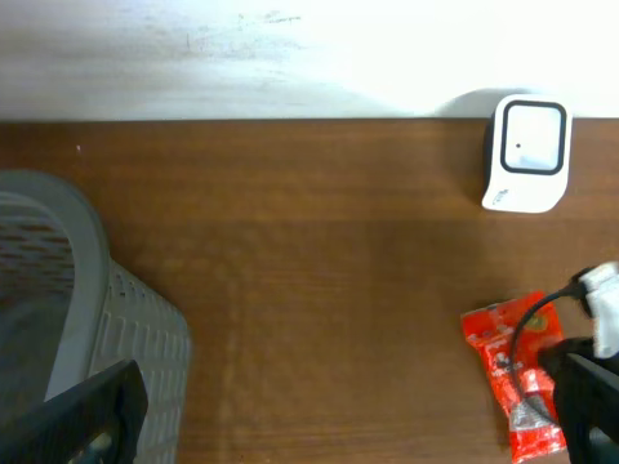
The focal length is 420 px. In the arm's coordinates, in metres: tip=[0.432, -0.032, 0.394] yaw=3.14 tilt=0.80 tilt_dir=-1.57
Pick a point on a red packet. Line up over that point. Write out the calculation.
Red packet: pixel (488, 324)
Where the gripper would land: (352, 384)
Offset right in the picture ≈ 0.153 m
Offset up in the picture ≈ 0.064 m
Picture right, in the arm's axes = (cos(yaw), sin(yaw)) = (cos(3.14), sin(3.14)) = (-1.000, 0.002)
Picture up, in the arm's axes = (-sin(yaw), cos(yaw)) = (-0.002, -1.000)
Move = offset right × picture right + offset up × picture up = 0.153 × (-1.000, 0.002) + 0.064 × (-0.002, -1.000) = (-0.153, -0.064) m
Target = tip + move = (0.432, -0.032) + (-0.153, -0.064) = (0.279, -0.096) m
Distance to move = √((-0.153)² + (-0.064)²) = 0.166 m
Lined up to begin with (within 0.02 m)? 0.166 ≥ 0.02, so no
